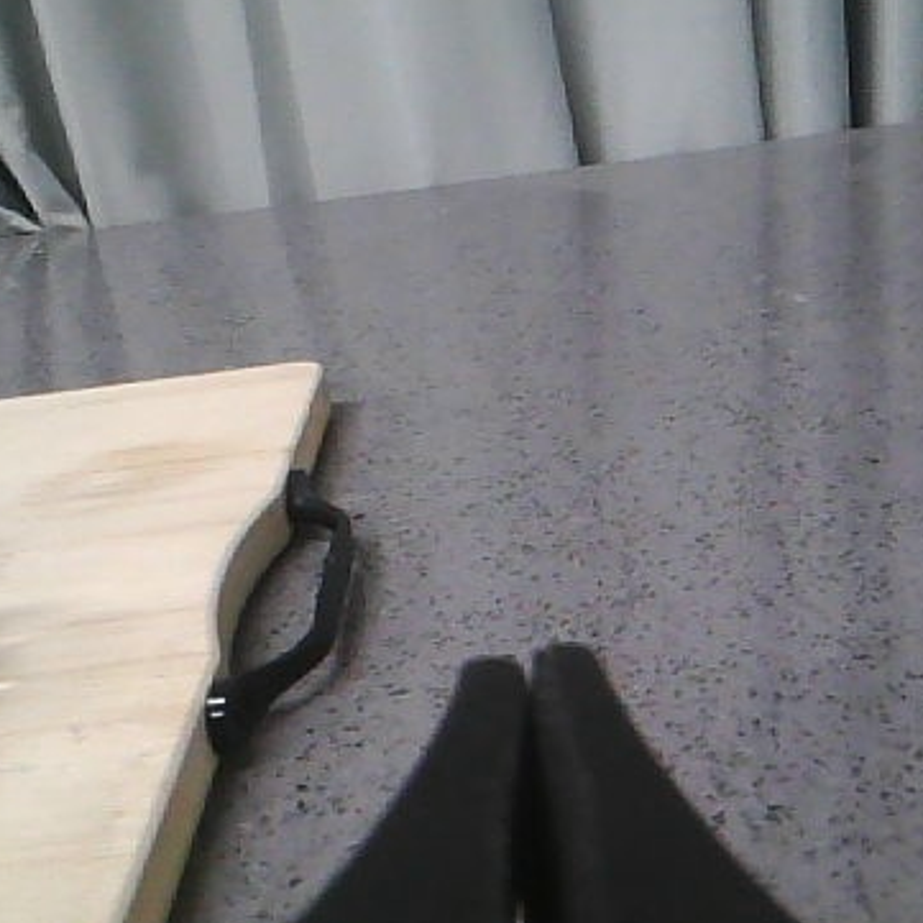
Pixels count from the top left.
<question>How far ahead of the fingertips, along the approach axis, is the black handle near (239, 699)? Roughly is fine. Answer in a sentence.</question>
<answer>For the fingertips to be even with the black handle near (239, 699), the arm must advance 0.13 meters.</answer>
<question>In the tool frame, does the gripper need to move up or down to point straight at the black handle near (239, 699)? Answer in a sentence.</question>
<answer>In the gripper's frame, the vertical direction toward the black handle near (239, 699) is down.</answer>
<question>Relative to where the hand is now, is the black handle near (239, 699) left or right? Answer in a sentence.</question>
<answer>Horizontally, the black handle near (239, 699) is offset from the gripper to the left.</answer>
